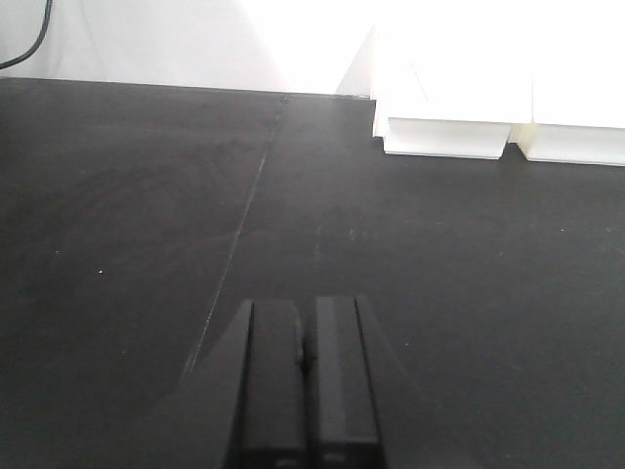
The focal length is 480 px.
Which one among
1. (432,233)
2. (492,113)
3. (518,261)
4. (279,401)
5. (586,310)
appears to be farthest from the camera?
(492,113)

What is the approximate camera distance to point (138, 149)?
21.47 inches

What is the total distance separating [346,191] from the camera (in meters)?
0.477

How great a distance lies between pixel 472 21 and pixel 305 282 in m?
0.490

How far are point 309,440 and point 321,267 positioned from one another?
0.991 feet

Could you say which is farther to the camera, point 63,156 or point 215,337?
point 63,156

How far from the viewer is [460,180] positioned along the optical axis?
503mm

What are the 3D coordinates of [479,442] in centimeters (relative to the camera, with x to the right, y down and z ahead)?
(9.4, 12.1, 25.8)

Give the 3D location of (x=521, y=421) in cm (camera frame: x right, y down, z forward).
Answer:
(12.2, 11.6, 26.9)

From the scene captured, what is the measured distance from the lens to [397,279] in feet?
1.202

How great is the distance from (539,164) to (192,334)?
0.419 meters

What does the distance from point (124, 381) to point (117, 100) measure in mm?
494

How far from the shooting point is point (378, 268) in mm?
377

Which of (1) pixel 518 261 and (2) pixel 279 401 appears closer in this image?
(2) pixel 279 401

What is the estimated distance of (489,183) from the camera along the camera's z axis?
1.634 ft

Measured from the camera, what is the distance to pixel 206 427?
0.069m

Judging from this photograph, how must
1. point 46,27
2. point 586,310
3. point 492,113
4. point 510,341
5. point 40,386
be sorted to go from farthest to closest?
point 46,27 > point 492,113 > point 586,310 > point 510,341 > point 40,386

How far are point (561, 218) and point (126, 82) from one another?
0.626m

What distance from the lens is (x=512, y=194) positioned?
0.480 m

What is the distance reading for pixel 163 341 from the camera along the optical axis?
1.012 feet

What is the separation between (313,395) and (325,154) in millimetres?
475

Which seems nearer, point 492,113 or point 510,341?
point 510,341

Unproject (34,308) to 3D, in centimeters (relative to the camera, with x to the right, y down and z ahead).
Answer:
(-18.2, 6.5, 33.1)
